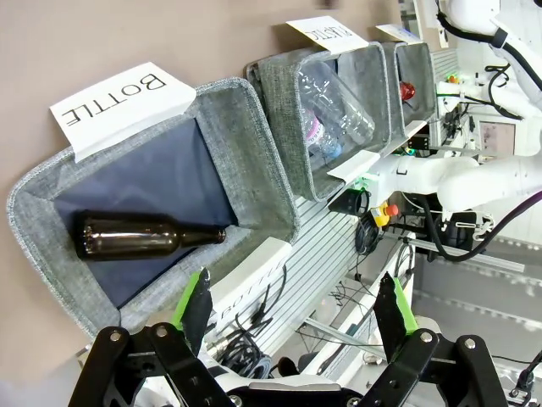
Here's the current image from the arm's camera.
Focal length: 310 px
Question: Let me know the depth of the surface at <461, 331>.
Answer: 2597 mm

Question: Which one's nearer, the surface at <41, 264> or the surface at <204, 181>?
Answer: the surface at <41, 264>

Question: Does the surface at <261, 100> fall at a range of less than 1000 mm from the camera? Return a boolean.
Answer: true

Question: What's the 3D distance the surface at <261, 100> to the surface at <41, 264>?
Answer: 354 mm

Question: What distance is the surface at <443, 275> from the camera at?
Answer: 2879 mm

Question: Camera-to-surface at <168, 300> range?
Answer: 366 mm

